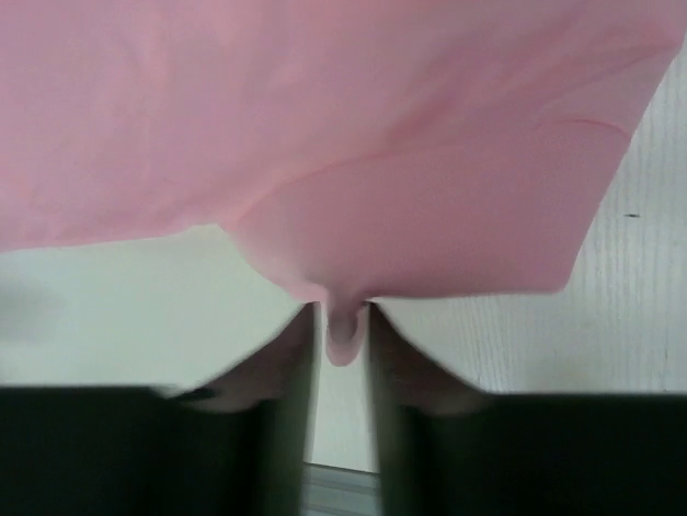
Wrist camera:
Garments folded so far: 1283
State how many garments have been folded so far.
1283 garments

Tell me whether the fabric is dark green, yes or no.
No, it's pink

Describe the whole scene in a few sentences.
A piece of pink fabric is spread across a pale, whitish surface. Two dark, blurry gripper fingers reach in from the bottom of the view, with a small bunched bit of the fabric between their tips.

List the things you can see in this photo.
Pink cloth, dark gripper fingers, pale surface

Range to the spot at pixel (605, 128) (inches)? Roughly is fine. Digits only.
7

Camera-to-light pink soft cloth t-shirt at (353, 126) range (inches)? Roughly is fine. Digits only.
9

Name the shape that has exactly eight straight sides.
An octagon

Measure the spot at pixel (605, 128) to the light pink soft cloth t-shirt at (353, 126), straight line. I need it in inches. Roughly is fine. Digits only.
5

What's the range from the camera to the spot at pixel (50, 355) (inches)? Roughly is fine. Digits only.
17

